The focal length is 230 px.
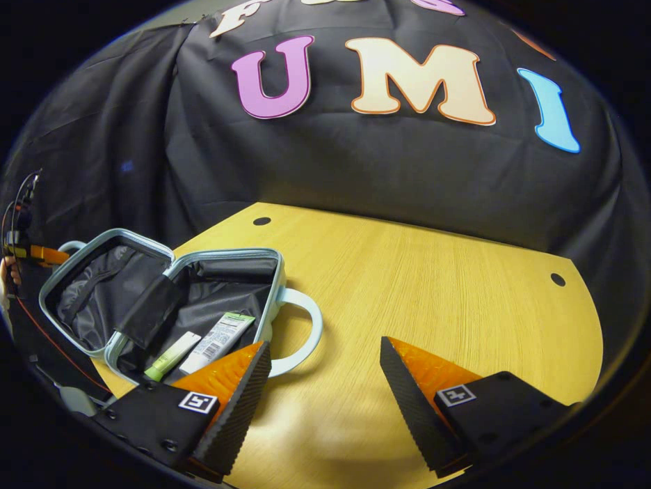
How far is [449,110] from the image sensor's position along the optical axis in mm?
385

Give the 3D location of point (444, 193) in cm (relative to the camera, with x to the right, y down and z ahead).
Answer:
(31.2, -15.3, 51.6)

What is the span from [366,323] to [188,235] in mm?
906

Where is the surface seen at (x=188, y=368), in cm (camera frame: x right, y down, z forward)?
(-17.8, 18.1, 20.7)

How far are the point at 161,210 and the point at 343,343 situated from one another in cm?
92.6

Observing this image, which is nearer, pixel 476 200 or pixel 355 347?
pixel 355 347

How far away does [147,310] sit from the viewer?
0.253 meters

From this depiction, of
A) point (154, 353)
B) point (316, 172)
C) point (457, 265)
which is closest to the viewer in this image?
point (154, 353)

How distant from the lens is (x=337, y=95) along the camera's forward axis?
45.5cm

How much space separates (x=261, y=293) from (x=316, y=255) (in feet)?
0.585

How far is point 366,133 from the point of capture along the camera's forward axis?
1.625 feet

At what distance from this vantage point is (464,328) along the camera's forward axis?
29.9cm

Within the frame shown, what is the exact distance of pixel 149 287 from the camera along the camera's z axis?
274 millimetres

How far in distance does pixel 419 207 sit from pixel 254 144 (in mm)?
533

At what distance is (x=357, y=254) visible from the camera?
0.502 m

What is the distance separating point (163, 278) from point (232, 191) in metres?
0.544

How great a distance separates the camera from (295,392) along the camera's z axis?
22.6cm

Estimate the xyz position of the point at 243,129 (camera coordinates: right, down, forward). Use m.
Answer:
(-0.261, -0.415, 0.596)

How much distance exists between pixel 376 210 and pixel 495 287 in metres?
0.394

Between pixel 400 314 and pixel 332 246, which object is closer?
pixel 400 314

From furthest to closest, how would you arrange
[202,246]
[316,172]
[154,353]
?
[316,172], [202,246], [154,353]

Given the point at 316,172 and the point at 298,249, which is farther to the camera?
the point at 316,172

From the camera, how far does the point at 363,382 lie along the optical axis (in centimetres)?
23.8
